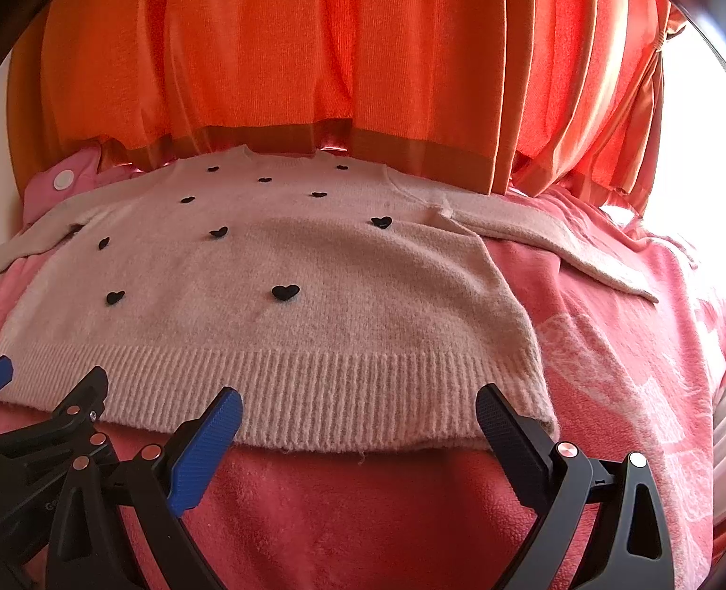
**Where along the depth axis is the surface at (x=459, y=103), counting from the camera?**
That's 0.401 meters.

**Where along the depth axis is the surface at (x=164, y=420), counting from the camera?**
That's 0.122 meters.

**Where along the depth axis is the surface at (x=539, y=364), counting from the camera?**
That's 0.161 meters.

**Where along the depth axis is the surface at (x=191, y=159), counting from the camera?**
That's 0.448 meters.

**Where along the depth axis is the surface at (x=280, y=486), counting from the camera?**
That's 0.113 meters.

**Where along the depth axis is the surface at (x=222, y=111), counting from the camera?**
That's 0.402 meters.

